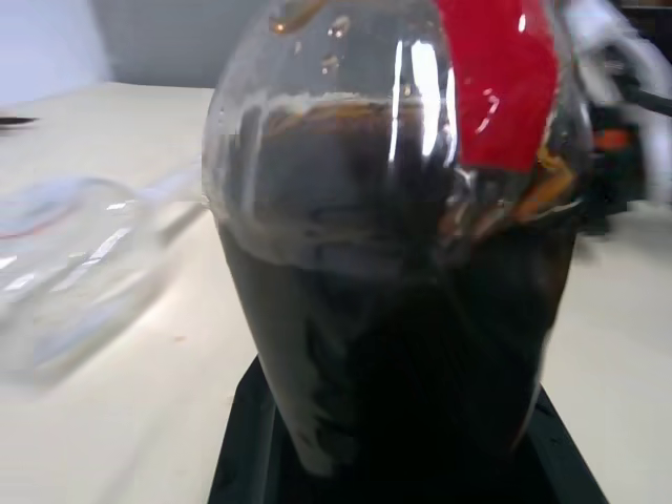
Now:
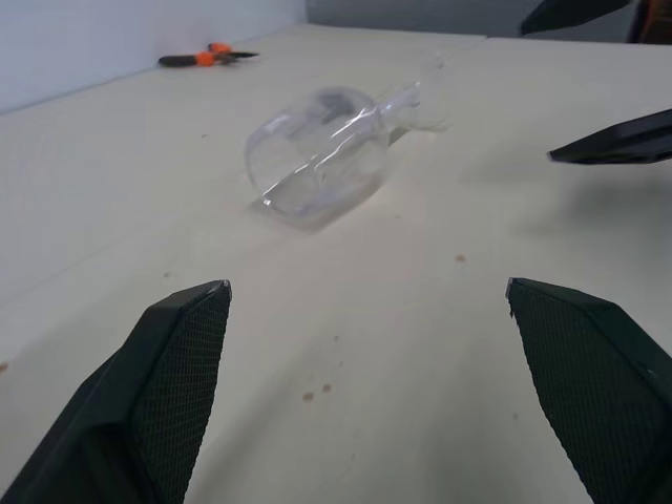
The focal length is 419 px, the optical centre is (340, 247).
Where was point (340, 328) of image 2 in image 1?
out of view
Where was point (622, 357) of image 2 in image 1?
on the gripper
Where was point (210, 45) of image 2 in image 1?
out of view
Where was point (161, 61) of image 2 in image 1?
out of view
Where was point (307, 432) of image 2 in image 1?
out of view
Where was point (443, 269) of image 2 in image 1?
hidden
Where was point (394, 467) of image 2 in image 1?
out of view
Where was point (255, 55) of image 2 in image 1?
[33, 121]
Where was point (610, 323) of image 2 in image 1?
on the gripper
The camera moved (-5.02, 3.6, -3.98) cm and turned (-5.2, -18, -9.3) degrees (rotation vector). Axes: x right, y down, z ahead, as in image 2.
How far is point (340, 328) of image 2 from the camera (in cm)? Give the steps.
In image 1: out of view, so can't triangulate
Depth ~ 20.2 cm
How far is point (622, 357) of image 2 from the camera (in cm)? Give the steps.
In image 1: it moves with the camera, so can't triangulate
Depth ~ 6.5 cm
